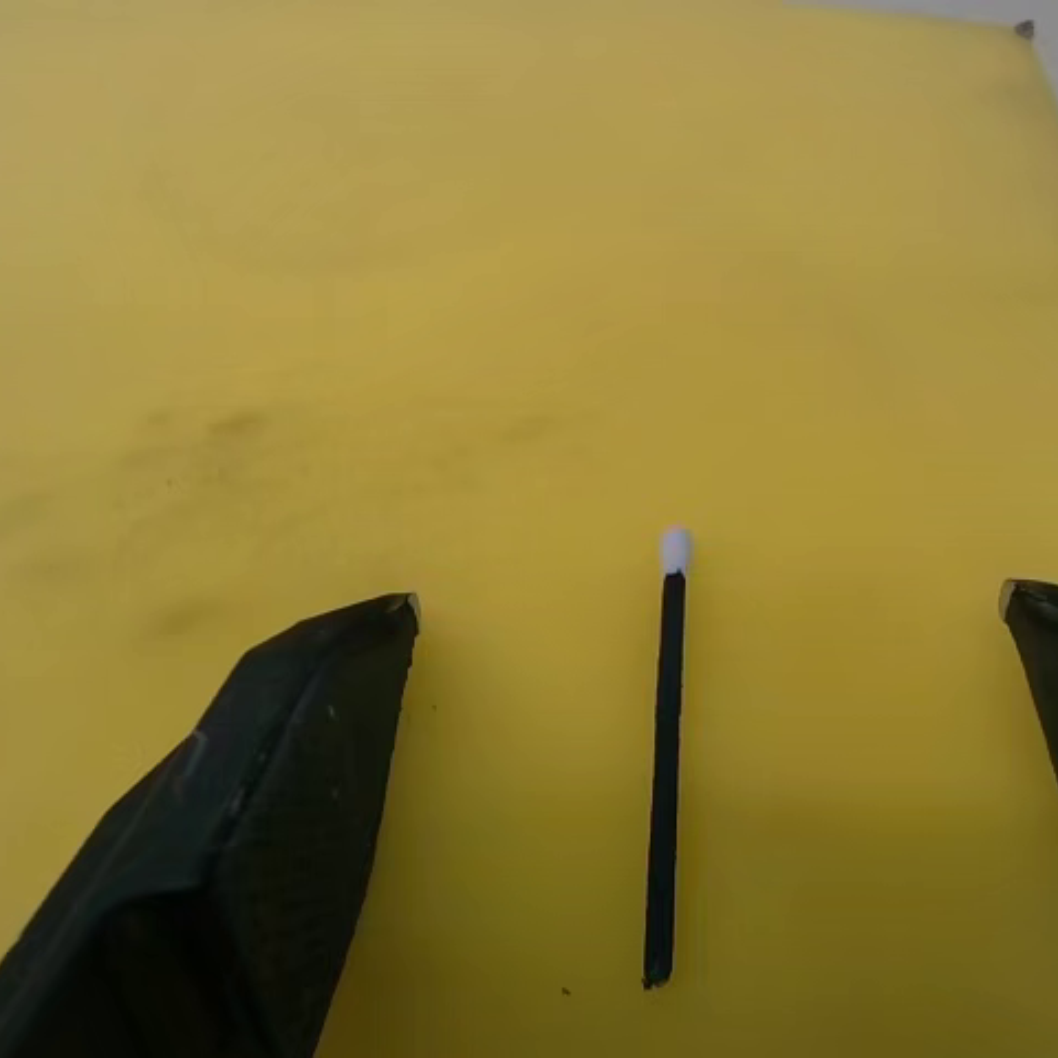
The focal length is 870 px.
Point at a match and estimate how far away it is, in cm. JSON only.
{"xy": [664, 757], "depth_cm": 9.5}
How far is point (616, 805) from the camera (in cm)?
9.2
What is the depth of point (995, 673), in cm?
10.0
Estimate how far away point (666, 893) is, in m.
0.09
